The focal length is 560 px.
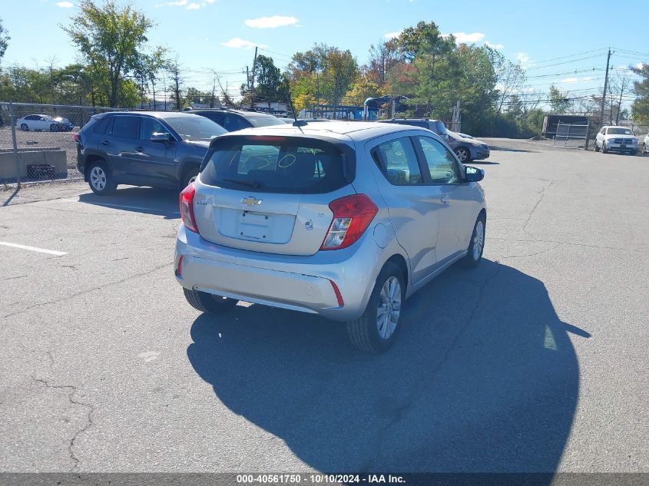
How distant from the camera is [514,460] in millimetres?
3143

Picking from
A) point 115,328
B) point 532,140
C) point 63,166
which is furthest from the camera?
point 532,140

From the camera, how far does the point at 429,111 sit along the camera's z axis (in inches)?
1809

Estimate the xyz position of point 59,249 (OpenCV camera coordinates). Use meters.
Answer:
(-3.51, 0.09, 7.45)

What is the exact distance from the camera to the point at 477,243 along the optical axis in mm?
6879

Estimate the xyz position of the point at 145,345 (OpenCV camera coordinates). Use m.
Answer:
(-1.46, 0.83, 4.57)

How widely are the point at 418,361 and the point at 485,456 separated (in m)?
1.25

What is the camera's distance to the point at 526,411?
144 inches

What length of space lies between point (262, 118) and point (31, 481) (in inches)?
558

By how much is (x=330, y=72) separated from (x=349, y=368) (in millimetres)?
71837

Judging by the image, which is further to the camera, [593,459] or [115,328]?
[115,328]

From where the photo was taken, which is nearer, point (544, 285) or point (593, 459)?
point (593, 459)

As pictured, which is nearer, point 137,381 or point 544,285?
point 137,381

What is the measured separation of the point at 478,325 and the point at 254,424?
2.49m

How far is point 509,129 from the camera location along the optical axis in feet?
204

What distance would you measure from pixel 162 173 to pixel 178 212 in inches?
49.3

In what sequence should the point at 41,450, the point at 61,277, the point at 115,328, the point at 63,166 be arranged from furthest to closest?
the point at 63,166
the point at 61,277
the point at 115,328
the point at 41,450

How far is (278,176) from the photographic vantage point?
4258mm

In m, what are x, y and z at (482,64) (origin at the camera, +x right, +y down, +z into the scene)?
(19.73, -22.22, 70.00)

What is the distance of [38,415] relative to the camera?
3.50 metres

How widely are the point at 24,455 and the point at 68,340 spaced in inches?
64.3

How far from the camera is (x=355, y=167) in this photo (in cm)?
422

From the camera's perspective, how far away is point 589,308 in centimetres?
566
